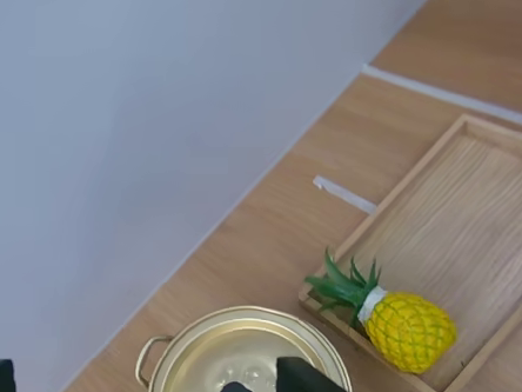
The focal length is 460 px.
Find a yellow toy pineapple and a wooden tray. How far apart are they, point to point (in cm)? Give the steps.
Yellow toy pineapple: pixel (409, 329), depth ≈ 35.9 cm
Wooden tray: pixel (466, 233), depth ≈ 43.2 cm
Difference across the image ≈ 12.0 cm
Depth difference = 43.2 - 35.9 = 7.3 cm
Total distance = √(difference across the image² + depth difference²) = √(12.0² + 7.3²) = 14.0 cm
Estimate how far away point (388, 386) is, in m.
0.41
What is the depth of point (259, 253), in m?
0.52
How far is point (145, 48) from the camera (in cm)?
37.1
